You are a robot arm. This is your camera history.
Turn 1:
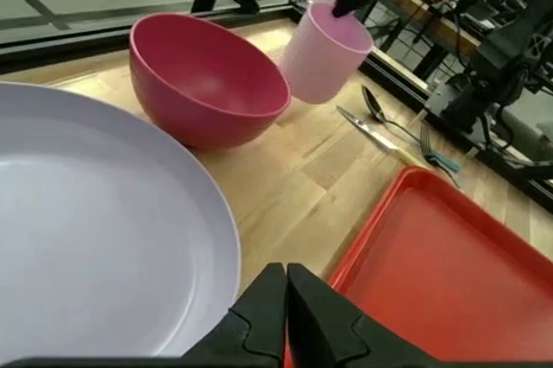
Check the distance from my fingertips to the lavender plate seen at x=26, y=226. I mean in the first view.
~21.8 centimetres
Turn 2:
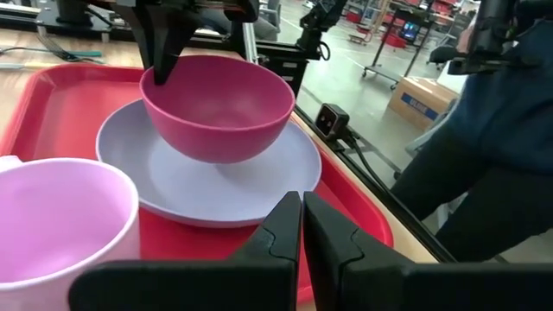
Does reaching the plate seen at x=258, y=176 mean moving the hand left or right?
left
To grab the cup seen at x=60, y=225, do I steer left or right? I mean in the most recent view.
left
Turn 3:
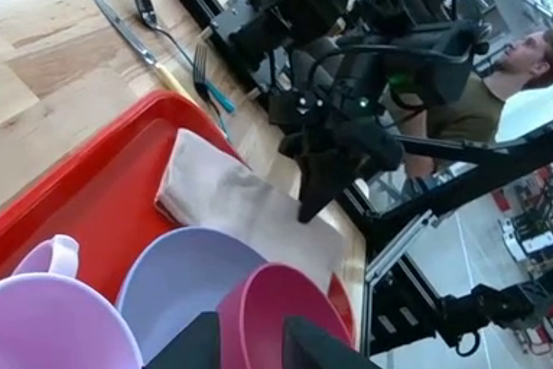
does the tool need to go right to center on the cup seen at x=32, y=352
no
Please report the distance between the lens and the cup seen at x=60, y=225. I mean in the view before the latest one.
~19.5 centimetres
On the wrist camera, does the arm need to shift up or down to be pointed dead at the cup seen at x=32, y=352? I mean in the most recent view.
down
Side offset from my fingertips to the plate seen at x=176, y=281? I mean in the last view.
4.2 centimetres to the left
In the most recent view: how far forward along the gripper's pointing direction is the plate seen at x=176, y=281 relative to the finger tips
~25.3 centimetres
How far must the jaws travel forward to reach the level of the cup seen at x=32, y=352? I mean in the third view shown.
~11.5 centimetres
